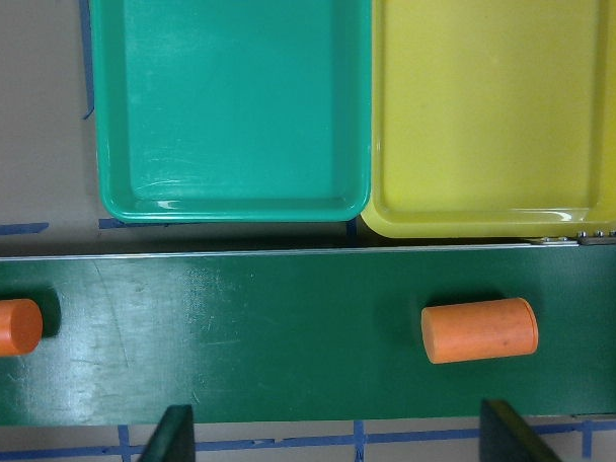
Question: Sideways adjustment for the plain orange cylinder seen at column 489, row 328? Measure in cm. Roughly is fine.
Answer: right by 14 centimeters

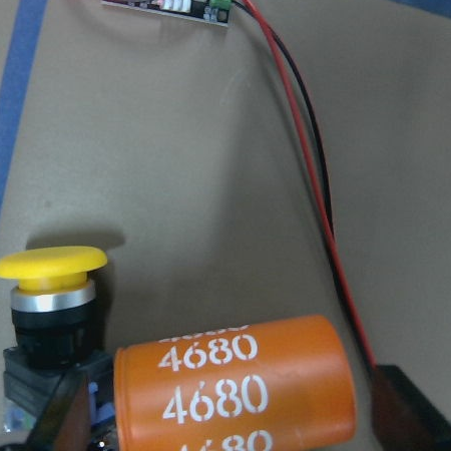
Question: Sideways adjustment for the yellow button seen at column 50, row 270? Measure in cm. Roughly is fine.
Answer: left by 6 centimeters

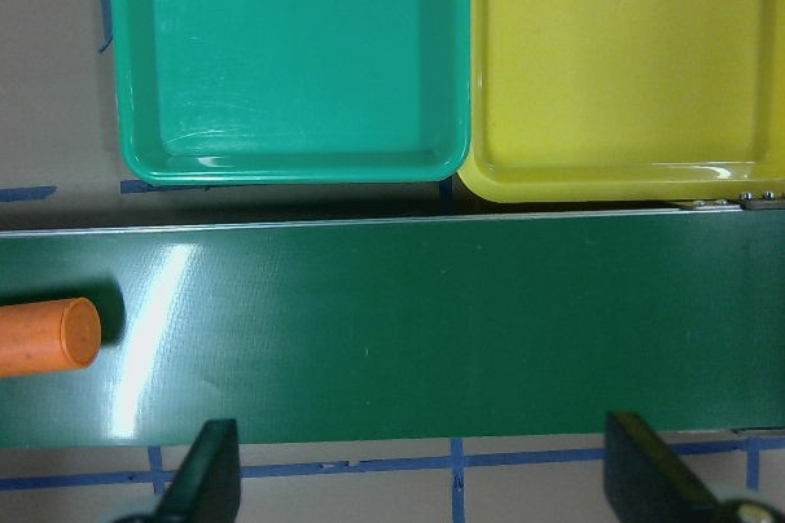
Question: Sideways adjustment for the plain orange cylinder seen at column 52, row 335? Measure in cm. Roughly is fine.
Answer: left by 21 centimeters

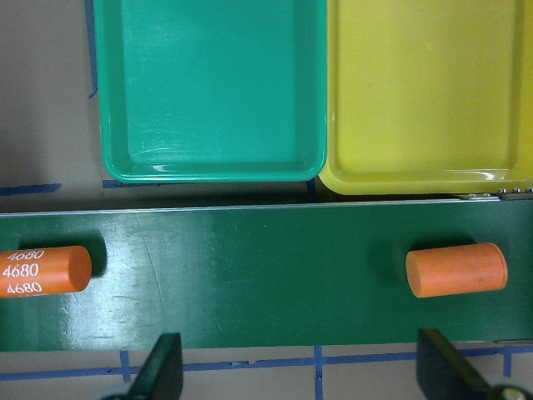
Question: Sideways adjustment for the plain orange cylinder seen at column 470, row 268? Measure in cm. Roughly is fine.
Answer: right by 19 centimeters

